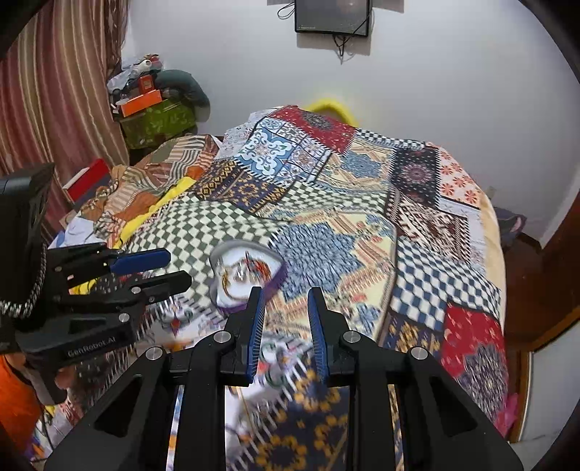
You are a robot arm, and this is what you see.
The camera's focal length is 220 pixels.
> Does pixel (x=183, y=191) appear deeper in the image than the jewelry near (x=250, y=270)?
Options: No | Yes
Yes
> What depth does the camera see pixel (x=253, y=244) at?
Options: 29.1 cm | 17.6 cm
29.1 cm
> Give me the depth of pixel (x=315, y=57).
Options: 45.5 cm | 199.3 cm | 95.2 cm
95.2 cm
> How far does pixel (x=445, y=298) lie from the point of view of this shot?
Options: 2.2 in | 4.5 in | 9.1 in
9.1 in
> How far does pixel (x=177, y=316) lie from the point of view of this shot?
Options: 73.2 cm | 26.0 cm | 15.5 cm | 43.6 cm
26.0 cm
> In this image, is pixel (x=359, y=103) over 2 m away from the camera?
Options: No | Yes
No
